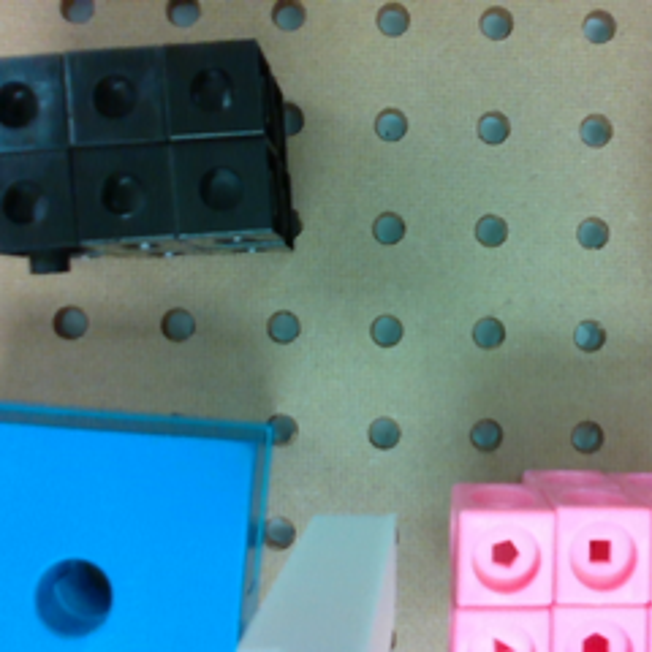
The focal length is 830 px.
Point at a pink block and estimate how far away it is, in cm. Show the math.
Position in the image: (503, 522)
Opposite edges: (502, 484), (502, 604)
Size in pixels = 604 − 484 = 120 px
True size ≈ 2.6 cm
Distance = focal length × true size ÷ size in pixels = 830 × 2.6 ÷ 120 = 18.0 cm
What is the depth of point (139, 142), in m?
0.165
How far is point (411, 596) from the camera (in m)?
0.207
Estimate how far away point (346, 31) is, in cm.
20.4
